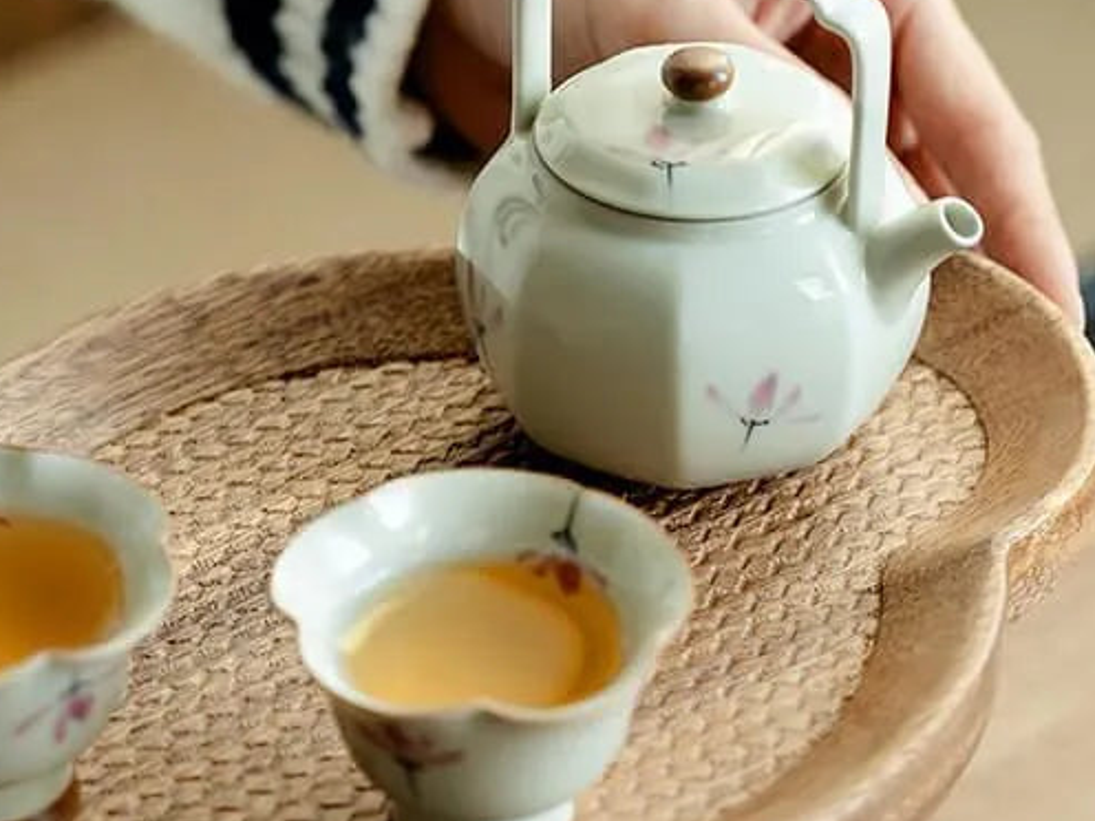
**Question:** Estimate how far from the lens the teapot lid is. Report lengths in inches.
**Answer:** 33.2 in

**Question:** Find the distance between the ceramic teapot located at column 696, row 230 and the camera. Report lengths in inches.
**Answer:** 33.0 in

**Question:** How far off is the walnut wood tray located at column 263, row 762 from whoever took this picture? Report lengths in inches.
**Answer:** 32.5 in

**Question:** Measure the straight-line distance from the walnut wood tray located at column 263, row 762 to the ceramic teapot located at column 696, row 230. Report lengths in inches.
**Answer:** 5.4 in

